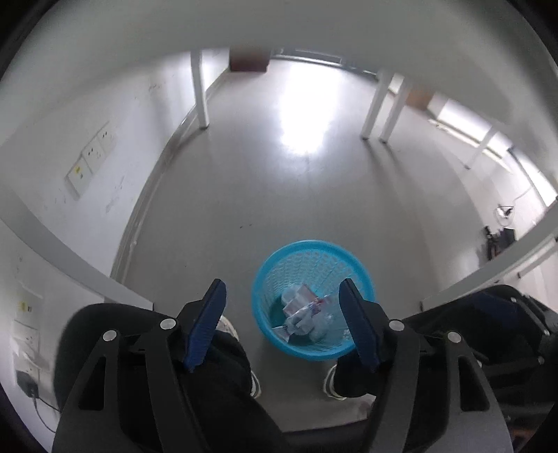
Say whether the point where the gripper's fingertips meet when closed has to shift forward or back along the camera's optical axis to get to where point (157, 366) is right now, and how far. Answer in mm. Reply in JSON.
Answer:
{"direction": "back", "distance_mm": 77}

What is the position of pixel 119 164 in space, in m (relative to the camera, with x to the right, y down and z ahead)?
(-0.582, -0.239, 0.580)

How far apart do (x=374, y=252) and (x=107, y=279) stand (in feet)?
2.896

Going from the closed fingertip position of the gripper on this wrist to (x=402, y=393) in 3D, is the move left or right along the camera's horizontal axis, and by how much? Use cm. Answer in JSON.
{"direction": "right", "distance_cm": 3.7}

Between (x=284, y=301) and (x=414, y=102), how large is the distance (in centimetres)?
269.7

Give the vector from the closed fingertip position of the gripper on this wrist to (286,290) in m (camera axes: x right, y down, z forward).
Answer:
(0.014, 0.142, 0.486)

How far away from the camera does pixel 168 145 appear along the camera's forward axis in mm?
951

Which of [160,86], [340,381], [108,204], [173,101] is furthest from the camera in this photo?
[173,101]

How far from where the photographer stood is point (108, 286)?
1.217 feet

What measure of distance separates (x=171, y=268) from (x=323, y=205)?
651 mm

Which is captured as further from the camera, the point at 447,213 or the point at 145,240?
the point at 447,213

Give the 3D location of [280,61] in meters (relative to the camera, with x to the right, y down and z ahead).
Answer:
(-0.014, -2.384, 2.318)

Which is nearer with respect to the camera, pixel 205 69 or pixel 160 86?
pixel 160 86

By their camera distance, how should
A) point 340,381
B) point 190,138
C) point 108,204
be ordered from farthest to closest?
point 190,138
point 108,204
point 340,381

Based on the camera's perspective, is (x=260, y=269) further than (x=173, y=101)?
No

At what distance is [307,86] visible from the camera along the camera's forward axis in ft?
5.611

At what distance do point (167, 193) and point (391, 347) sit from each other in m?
0.990

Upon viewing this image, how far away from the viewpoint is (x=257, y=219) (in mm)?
826

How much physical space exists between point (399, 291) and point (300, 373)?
471 mm

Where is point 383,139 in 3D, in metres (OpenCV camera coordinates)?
(0.691, -0.622, 1.249)

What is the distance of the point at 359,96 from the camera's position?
1748 mm

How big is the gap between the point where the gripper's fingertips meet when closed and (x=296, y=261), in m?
0.418

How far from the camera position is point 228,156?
1.020 m

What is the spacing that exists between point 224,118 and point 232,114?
0.089 m

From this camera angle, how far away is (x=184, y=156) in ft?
3.277

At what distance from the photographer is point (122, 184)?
620mm

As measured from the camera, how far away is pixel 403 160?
3.852ft
